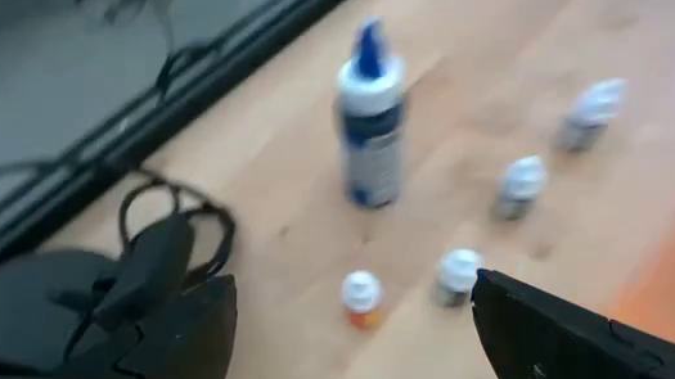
From this photo, how wide is the small bottle near (363, 287)? Use inches. Number only. 0.7
Across, is the blue-capped larger bottle near (370, 76) bigger than 2 inches? Return a boolean. False
distance camera the small bottle near (363, 287)
Use inches. Number only. 7.9
